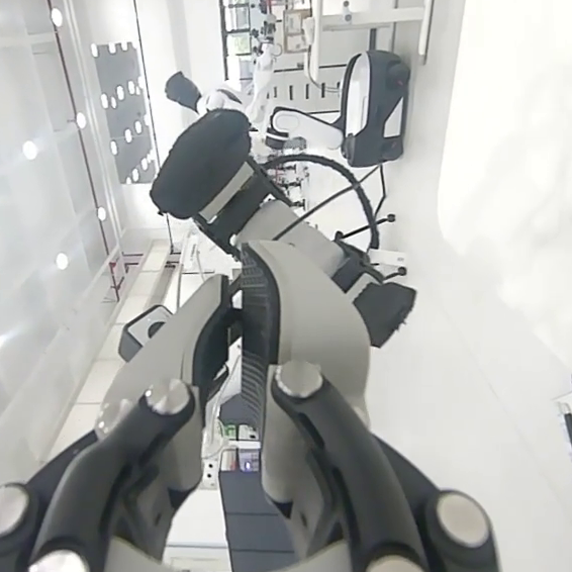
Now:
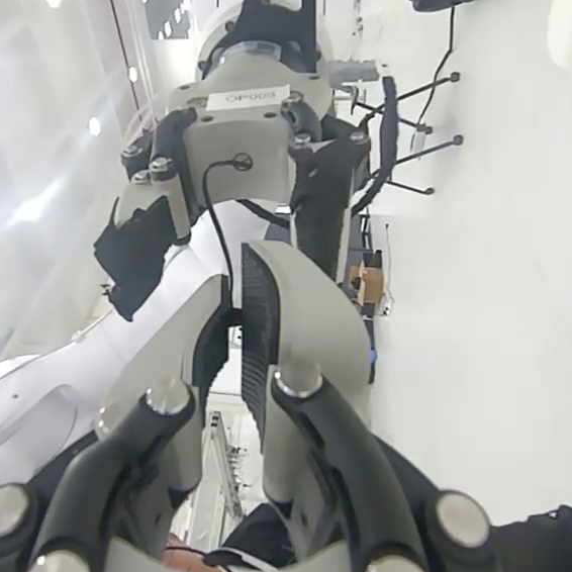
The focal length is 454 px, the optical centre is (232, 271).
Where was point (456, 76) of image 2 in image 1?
[392, 217]
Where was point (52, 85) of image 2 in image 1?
[21, 225]
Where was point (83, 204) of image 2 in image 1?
[45, 336]
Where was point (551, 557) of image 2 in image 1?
out of view
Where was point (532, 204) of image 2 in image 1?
[474, 329]
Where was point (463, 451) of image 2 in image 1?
out of view
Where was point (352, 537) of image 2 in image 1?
on the gripper
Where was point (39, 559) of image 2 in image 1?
on the gripper
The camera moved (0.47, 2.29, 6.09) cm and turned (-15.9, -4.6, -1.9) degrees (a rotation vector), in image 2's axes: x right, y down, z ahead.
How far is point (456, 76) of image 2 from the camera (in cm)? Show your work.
Match in image 1: (392, 217)
Lens distortion: small
With the camera's turn undone = (392, 217) rotated by (15.9, 4.6, 1.9) degrees = (453, 84)
Disparity in y = 84 - 76 = 8 px, too small to triangulate
Depth ≈ 274.5 cm
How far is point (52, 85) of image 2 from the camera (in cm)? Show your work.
Match in image 1: (21, 225)
Lens distortion: small
With the camera's turn undone = (21, 225) rotated by (15.9, 4.6, 1.9) degrees = (55, 88)
Disparity in x = 55 - 52 = 3 px, too small to triangulate
Depth ≈ 542.2 cm
